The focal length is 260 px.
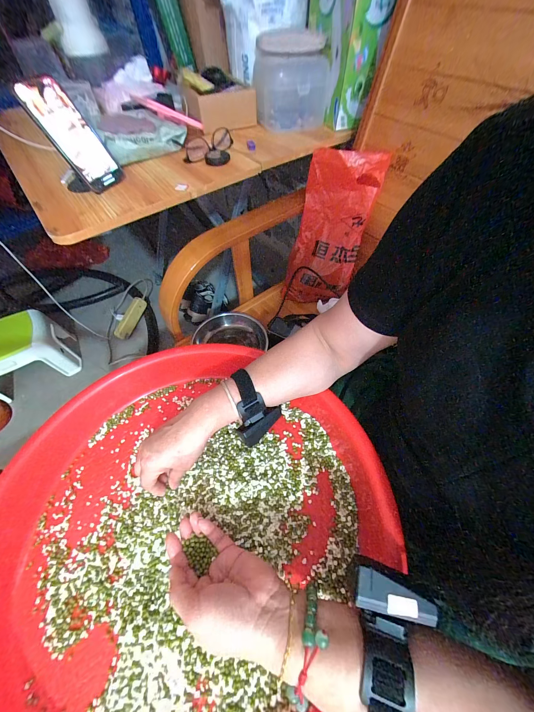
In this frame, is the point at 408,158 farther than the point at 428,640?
Yes

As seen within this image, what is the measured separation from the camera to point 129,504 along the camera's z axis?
15.24 inches

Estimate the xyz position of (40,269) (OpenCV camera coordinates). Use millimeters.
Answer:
(-1085, -413, 1257)

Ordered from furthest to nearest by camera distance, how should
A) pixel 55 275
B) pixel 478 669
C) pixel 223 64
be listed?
pixel 55 275 > pixel 223 64 > pixel 478 669

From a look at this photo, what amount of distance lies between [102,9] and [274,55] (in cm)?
129.4

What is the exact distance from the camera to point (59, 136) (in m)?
0.45

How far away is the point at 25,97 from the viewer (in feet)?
1.38

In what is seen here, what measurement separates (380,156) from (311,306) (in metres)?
0.36

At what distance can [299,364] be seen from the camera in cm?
36.4

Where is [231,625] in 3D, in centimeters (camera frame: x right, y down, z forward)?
(-3.0, 22.7, 22.1)

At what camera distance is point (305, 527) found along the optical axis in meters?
0.35

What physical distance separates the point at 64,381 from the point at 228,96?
1.07 meters

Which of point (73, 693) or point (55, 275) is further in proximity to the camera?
point (55, 275)

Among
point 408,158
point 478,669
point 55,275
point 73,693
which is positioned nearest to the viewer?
point 478,669

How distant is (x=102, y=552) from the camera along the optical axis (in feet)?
1.17

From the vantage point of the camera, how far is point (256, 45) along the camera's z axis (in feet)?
1.92

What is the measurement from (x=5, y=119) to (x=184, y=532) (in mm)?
2339

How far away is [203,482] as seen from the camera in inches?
14.56

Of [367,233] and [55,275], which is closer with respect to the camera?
[367,233]

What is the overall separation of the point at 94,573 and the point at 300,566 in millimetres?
267

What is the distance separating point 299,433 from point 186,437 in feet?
0.60

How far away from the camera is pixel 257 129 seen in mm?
658

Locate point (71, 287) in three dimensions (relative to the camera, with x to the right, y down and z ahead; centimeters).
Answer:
(-100.8, -35.4, 136.0)
